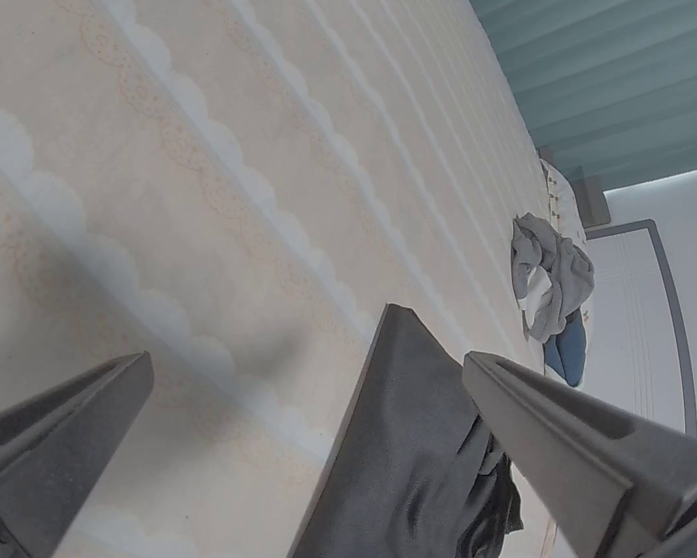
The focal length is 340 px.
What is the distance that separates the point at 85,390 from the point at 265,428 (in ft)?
0.331

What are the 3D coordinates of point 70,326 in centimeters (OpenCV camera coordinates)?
(-8.9, 2.1, 9.1)

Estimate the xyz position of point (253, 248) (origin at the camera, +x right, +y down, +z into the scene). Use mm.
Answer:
(-45, -13, 158)

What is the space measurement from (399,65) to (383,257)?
0.212 m

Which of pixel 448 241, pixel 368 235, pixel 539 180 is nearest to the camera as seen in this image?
pixel 368 235

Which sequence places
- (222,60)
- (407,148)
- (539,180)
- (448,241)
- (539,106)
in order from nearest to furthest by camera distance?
(222,60), (407,148), (448,241), (539,180), (539,106)

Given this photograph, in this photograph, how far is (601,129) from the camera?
1.349 m

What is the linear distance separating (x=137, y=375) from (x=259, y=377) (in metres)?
0.072

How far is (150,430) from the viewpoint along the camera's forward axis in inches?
4.39

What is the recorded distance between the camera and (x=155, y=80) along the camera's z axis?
4.54 inches

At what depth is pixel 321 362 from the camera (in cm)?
19.0

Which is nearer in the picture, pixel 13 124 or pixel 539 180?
pixel 13 124

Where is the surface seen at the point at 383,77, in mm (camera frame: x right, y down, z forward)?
(37, -182, 275)

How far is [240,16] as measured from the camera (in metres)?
0.151

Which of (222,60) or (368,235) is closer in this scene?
(222,60)

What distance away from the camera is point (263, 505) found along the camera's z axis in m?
0.148

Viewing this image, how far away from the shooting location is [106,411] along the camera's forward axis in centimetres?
7.0

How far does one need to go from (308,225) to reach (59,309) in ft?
0.430

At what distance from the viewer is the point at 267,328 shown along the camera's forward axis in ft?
0.531

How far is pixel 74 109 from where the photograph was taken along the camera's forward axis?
3.52 inches

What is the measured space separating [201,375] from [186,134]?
0.104 metres

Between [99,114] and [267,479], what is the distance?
6.90 inches

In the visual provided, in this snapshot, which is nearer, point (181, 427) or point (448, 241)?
point (181, 427)
